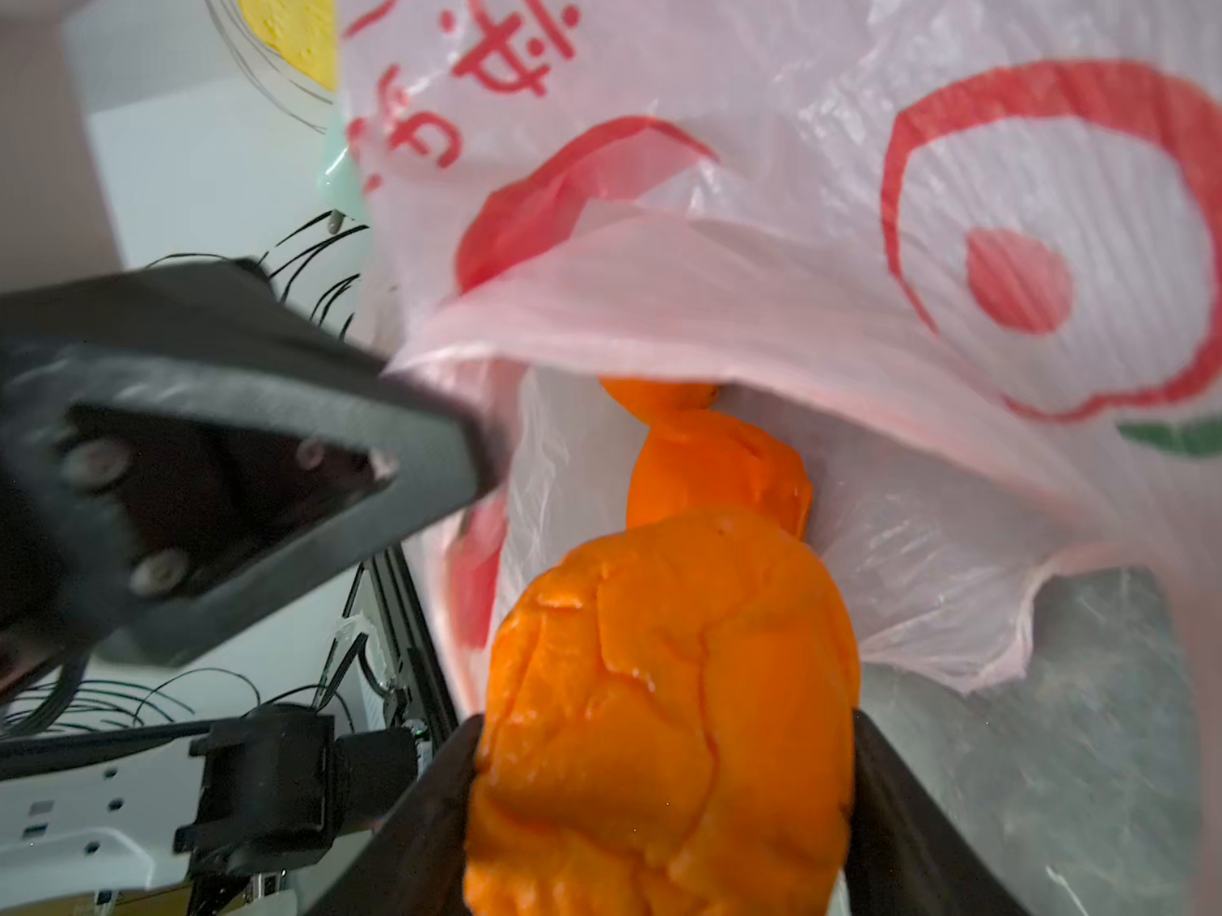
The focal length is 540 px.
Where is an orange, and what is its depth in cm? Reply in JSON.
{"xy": [662, 789], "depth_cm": 6.9}
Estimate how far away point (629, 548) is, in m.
0.084
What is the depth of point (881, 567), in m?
0.204
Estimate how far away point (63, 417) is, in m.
0.088
